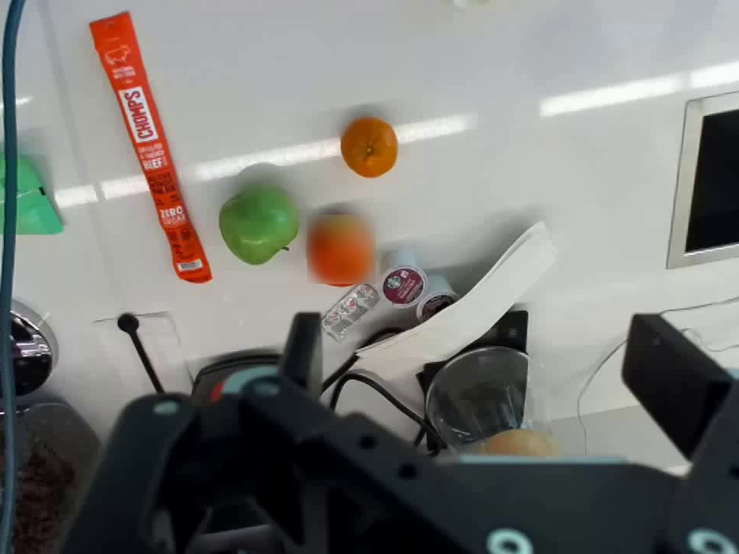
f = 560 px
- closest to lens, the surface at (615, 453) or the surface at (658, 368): The surface at (658, 368).
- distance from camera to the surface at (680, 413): 5.2 in.
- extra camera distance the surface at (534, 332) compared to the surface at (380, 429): 22.5 in.
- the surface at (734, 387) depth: 4.6 in.
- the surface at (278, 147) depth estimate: 20.9 in.
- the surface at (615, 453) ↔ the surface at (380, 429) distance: 28.8 in.
